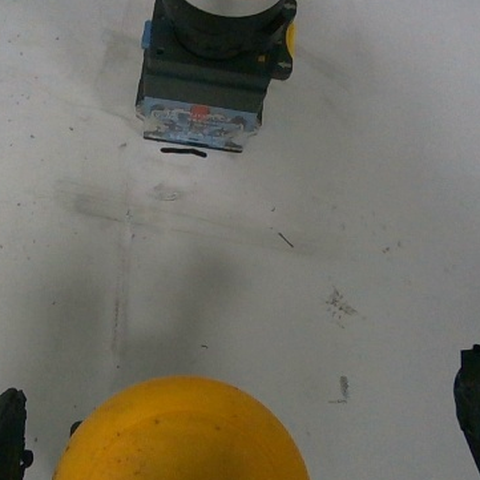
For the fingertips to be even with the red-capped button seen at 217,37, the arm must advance 0.058m.
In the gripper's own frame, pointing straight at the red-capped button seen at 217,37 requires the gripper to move up.
